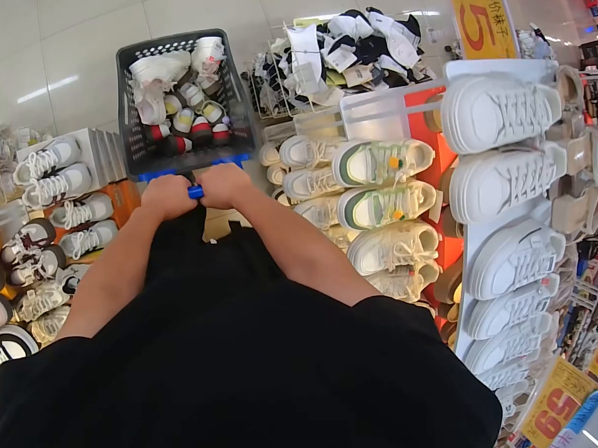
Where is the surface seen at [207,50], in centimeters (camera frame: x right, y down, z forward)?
(-26.8, -55.6, 83.5)

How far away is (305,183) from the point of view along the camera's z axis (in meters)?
0.918

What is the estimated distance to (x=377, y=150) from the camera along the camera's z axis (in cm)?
61.0

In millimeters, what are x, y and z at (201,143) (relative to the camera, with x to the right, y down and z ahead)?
(-366, -309, 1103)

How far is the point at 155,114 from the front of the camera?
0.936 meters

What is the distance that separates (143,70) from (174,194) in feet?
1.809

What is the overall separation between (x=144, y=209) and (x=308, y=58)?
0.562m

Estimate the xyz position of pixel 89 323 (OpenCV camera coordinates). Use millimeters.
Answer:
(-213, 115, 259)

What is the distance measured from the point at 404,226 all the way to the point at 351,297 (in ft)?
1.344

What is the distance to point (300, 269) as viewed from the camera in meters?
0.416

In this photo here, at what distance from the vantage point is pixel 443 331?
784mm

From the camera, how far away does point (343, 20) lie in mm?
791

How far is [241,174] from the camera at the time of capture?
0.599 m

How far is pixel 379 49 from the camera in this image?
86.2 centimetres

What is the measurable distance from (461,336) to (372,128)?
481mm

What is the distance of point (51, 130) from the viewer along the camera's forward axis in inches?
40.48

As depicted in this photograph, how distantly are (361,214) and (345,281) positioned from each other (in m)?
0.296
